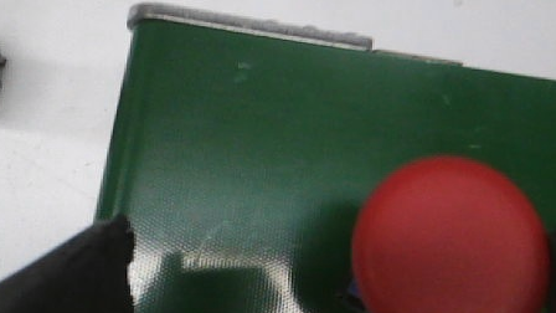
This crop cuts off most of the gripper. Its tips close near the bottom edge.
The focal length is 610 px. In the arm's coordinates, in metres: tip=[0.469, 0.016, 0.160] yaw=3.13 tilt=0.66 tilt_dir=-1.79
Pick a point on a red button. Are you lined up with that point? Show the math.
Red button: pixel (451, 257)
Spot straight below the gripper: (295, 299)
Offset right in the image ≈ 0.019 m
Offset up in the image ≈ 0.008 m
Image right, in the arm's axes = (cos(yaw), sin(yaw)) = (cos(3.13), sin(3.13)) = (-1.000, 0.012)
Image up, in the arm's axes = (-sin(yaw), cos(yaw)) = (-0.012, -1.000)
Move = offset right × image right + offset up × image up = 0.019 × (-1.000, 0.012) + 0.008 × (-0.012, -1.000) = (-0.019, -0.008) m
Goal = tip + move = (0.469, 0.016) + (-0.019, -0.008) = (0.450, 0.008) m
Distance to move = √((-0.019)² + (-0.008)²) = 0.021 m
Lined up (within 0.02 m)? 0.021 ≥ 0.02, so no
